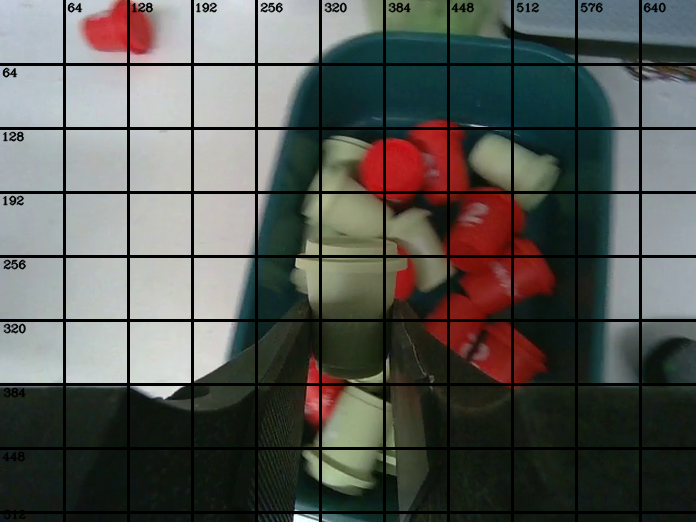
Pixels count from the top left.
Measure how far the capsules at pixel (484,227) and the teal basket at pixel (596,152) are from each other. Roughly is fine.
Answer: They're about 0.06 meters apart.
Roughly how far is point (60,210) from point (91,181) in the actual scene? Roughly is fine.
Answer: Close to 0.03 meters.
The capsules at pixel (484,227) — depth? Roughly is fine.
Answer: The camera is 0.23 meters from the capsules at pixel (484,227).
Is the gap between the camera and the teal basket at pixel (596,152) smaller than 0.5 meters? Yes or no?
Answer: yes
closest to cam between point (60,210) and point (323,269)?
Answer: Point (323,269) is closer to the camera.
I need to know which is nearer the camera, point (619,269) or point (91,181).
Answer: Looks like point (619,269).
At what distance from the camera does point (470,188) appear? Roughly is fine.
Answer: The depth is 0.27 meters.
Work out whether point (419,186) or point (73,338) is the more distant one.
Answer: Point (73,338) is deeper.
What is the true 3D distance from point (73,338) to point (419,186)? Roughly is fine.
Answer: Somewhere around 0.24 meters.
